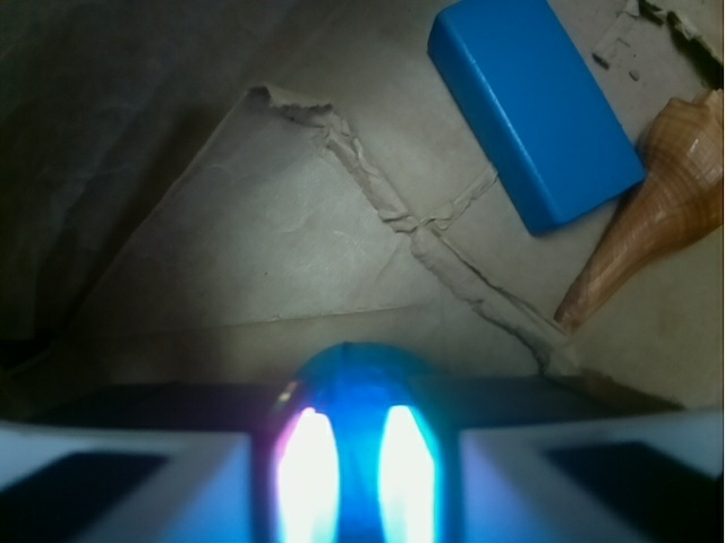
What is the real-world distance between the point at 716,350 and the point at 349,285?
0.113 metres

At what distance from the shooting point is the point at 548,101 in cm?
8.9

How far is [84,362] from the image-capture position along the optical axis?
0.099 meters

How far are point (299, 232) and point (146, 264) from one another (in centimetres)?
4.2

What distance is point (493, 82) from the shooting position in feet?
0.296

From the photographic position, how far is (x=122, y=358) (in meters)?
0.099

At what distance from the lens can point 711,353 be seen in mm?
101

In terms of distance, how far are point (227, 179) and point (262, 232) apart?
0.017 metres

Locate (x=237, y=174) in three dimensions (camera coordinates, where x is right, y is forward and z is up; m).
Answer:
(-0.028, 0.098, 0.027)

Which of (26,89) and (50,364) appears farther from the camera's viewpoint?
(50,364)

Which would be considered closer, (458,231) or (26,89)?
(26,89)

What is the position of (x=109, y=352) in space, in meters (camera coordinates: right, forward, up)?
(-0.064, 0.099, -0.021)

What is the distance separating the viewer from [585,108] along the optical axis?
89 millimetres

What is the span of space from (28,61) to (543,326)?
0.133m

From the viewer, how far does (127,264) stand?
0.099 metres

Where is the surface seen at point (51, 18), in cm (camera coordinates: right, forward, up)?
(-5.8, 6.5, 5.1)

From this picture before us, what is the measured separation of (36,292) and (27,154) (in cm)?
3.4

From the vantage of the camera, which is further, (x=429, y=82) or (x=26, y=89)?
(x=429, y=82)

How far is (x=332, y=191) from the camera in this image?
9.9 cm

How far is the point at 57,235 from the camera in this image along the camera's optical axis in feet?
0.290

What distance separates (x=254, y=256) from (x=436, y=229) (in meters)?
0.050
